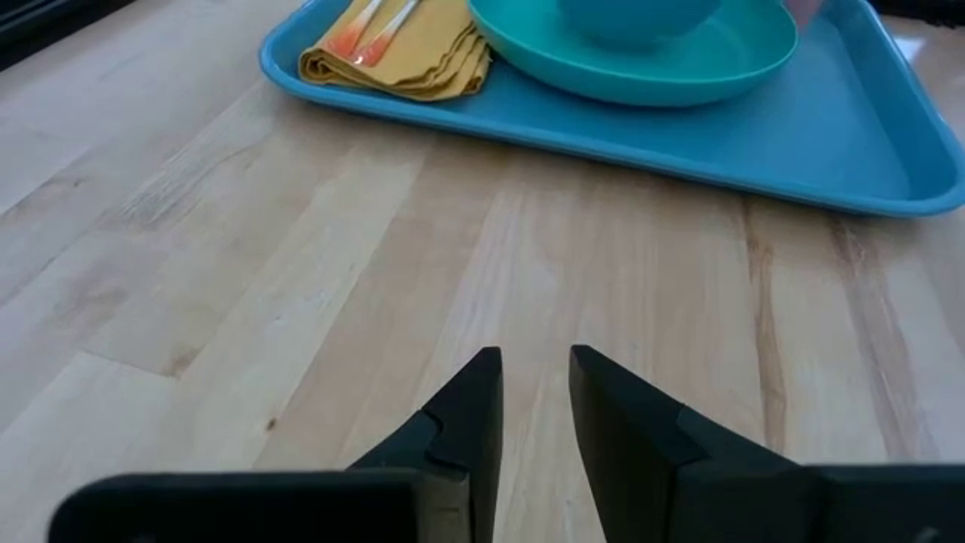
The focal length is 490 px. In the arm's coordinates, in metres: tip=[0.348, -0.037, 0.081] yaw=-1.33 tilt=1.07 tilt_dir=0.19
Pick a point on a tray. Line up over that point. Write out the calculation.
Tray: pixel (833, 141)
Spot straight below the gripper: (488, 494)
Gap right in the image ≈ 0.231 m
Gap up in the image ≈ 0.228 m
Image right, in the arm's axes = (cos(yaw), sin(yaw)) = (cos(-1.33), sin(-1.33)) = (0.238, -0.971)
Image up, in the arm's axes = (-sin(yaw), cos(yaw)) = (0.971, 0.238)
Move = gap right · image right + gap up · image up = 0.231 · (0.238, -0.971) + 0.228 · (0.971, 0.238) = (0.276, -0.170) m
New position = tip + move = (0.348, -0.037) + (0.276, -0.170) = (0.624, -0.207) m
Distance to move = √(0.276² + (-0.170)²) = 0.324 m
Lined up already (within 0.02 m)? 0.324 ≥ 0.02, so no
